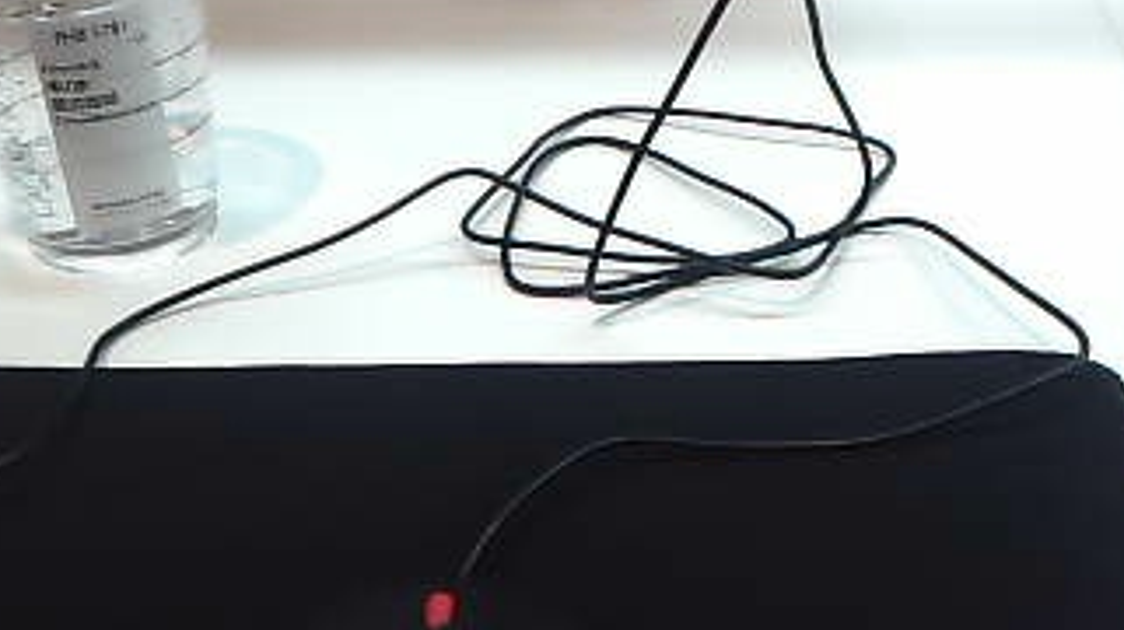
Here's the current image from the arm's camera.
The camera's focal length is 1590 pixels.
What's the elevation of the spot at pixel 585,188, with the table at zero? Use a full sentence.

Measured up from the table, the spot at pixel 585,188 is at 0.0 cm.

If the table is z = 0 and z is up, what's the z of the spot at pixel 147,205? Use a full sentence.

The spot at pixel 147,205 is 2.1 cm above the table.

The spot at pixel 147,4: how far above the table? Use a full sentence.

The spot at pixel 147,4 is 8.5 cm above the table.

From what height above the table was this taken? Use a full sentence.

The lens's height over the table is 23.4 cm.

